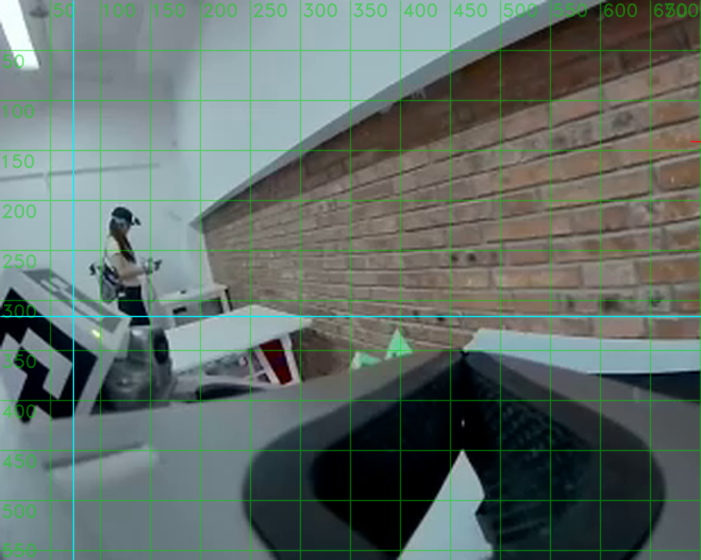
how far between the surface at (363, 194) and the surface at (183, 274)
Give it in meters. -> 3.47 m
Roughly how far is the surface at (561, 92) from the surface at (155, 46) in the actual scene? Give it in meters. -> 4.06 m
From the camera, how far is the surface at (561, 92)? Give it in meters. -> 0.50 m
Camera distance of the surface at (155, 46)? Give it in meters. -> 3.05 m
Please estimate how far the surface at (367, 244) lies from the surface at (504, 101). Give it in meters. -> 0.70 m
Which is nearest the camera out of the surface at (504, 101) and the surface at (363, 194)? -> the surface at (504, 101)
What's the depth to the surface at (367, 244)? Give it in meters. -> 1.22 m
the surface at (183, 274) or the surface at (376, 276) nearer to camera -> the surface at (376, 276)
